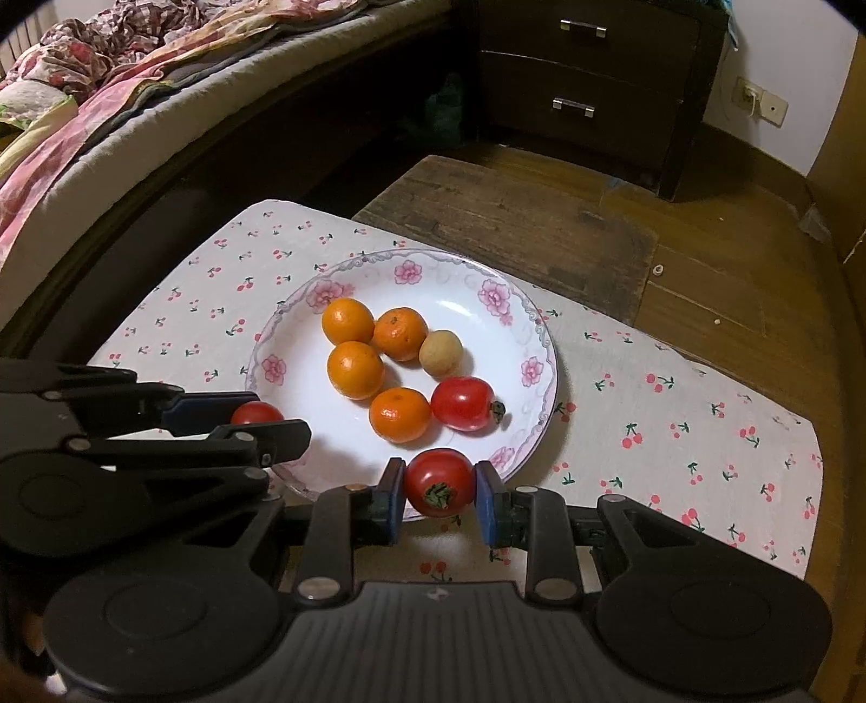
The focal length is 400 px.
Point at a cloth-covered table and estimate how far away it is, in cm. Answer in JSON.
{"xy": [676, 422], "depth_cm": 22.9}
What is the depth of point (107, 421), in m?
0.120
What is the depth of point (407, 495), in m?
0.134
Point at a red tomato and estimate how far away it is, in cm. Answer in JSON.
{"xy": [463, 403], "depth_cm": 21.8}
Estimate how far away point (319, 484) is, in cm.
20.9
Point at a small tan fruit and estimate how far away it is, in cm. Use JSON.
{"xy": [441, 353], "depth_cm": 23.8}
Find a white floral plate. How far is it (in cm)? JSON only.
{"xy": [519, 319], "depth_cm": 25.0}
